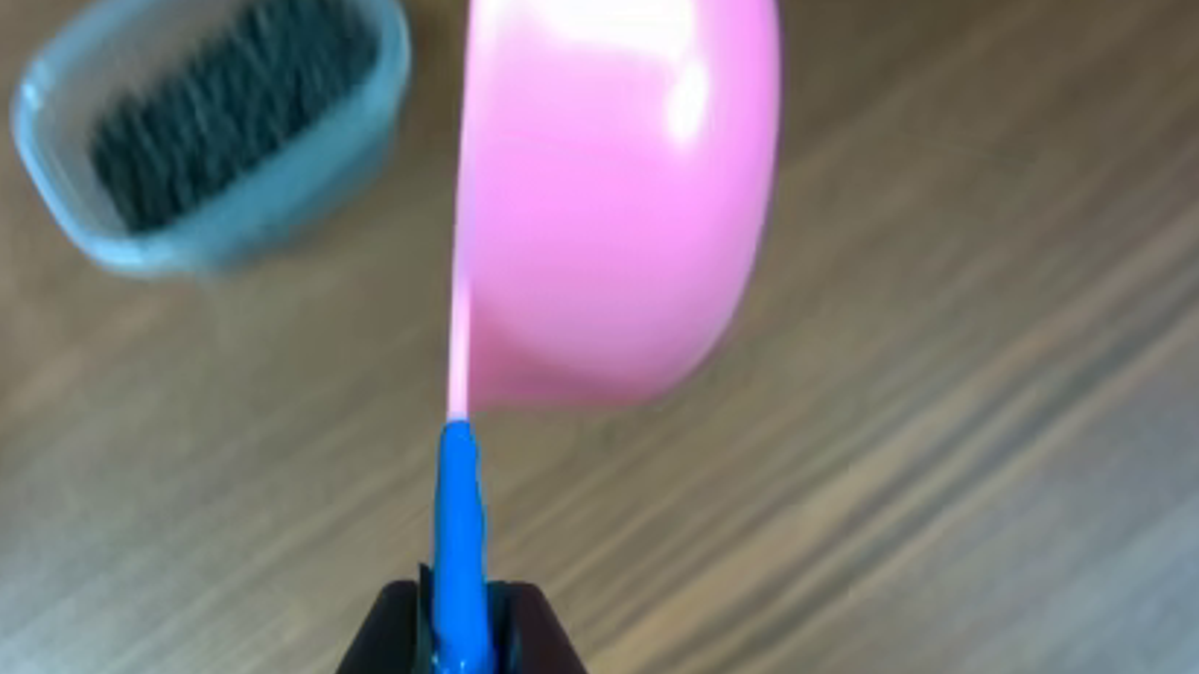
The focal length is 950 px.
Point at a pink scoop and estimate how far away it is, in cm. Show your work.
Location: (622, 80)
Opposite edges: (465, 119), (774, 138)
Size in pixels = √((774 − 465)² + (138 − 119)²) = 310 px
Real size ≈ 3.2 cm
Distance from the camera = focal length × real size ÷ size in pixels = 950 × 3.2 ÷ 310 = 9.8 cm
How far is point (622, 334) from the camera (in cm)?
10.2
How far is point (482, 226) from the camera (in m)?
0.097
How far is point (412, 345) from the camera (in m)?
0.412
